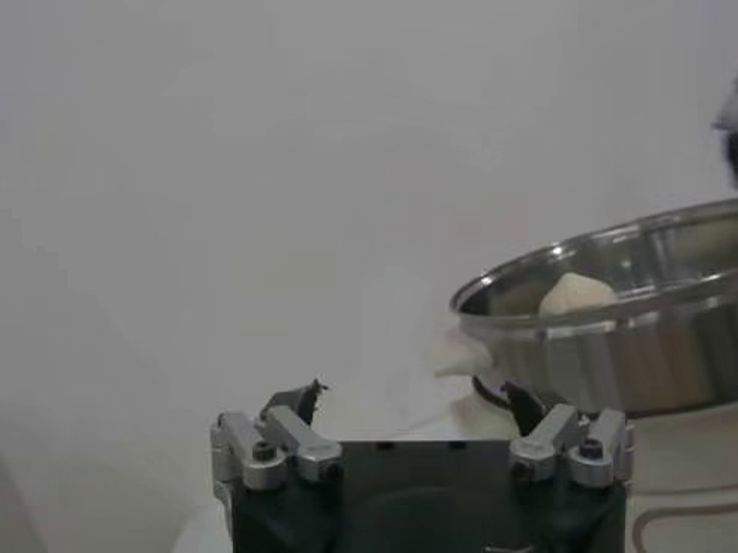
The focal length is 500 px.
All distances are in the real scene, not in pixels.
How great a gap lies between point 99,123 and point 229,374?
36.8 cm

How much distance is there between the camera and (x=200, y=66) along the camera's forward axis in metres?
0.642

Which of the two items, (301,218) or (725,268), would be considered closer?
(725,268)

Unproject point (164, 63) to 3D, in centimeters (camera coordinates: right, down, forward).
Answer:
(-26.0, -27.1, 63.7)

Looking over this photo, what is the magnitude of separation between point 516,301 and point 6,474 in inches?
28.21

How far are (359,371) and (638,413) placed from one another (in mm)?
469

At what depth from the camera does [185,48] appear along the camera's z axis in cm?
63.8

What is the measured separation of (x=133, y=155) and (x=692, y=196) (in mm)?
791

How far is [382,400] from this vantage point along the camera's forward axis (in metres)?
0.722

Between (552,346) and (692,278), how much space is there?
252mm

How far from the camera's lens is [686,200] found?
716 mm

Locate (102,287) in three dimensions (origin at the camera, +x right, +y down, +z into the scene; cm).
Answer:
(-35.3, 1.5, 66.6)

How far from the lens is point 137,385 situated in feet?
2.255

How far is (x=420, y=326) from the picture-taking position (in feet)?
2.337

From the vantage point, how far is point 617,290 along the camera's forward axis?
488 millimetres

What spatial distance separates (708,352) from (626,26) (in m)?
0.600

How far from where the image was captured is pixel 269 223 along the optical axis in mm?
675

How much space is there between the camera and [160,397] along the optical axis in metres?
0.693

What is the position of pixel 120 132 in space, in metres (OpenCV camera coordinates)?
(-0.318, -0.184, 0.643)

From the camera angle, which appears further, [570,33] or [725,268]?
[570,33]
